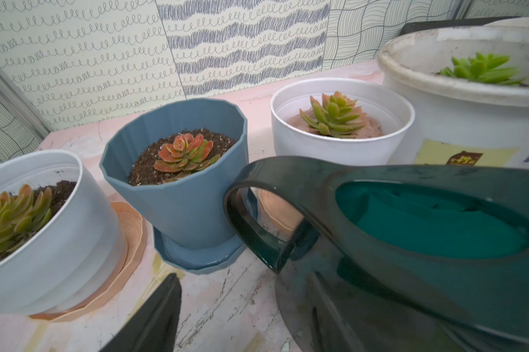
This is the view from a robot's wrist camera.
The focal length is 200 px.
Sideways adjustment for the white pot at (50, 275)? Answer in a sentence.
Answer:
The lateral shift required before the jaws line up with the white pot at (50, 275) is 14.8 centimeters left.
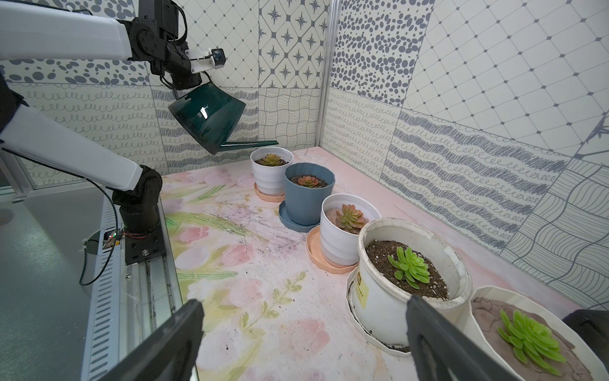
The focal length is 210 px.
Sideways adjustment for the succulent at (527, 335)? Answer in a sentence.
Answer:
The lateral shift required before the jaws line up with the succulent at (527, 335) is 28.4 centimeters right.
